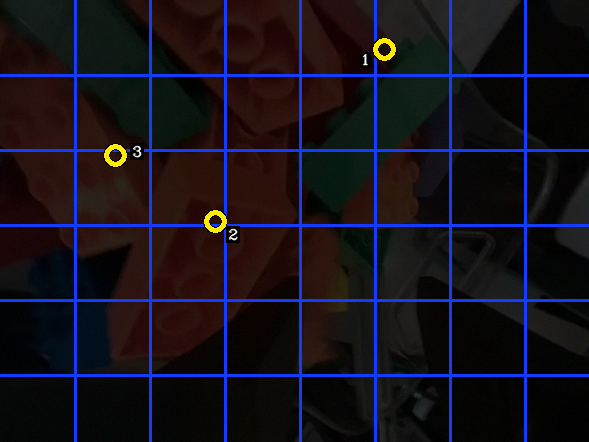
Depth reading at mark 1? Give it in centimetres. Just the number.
14.0
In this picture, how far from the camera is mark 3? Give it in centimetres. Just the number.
11.4
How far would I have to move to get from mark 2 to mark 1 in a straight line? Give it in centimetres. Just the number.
8.9
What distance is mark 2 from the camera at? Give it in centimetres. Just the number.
10.4
